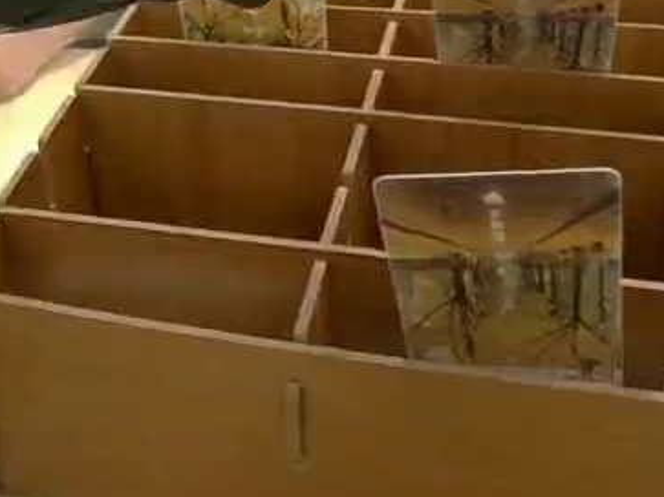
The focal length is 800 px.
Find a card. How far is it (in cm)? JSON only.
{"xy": [500, 269], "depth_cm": 17.9}
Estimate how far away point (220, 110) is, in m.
0.243
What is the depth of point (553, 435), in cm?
17.5
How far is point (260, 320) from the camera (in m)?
0.213
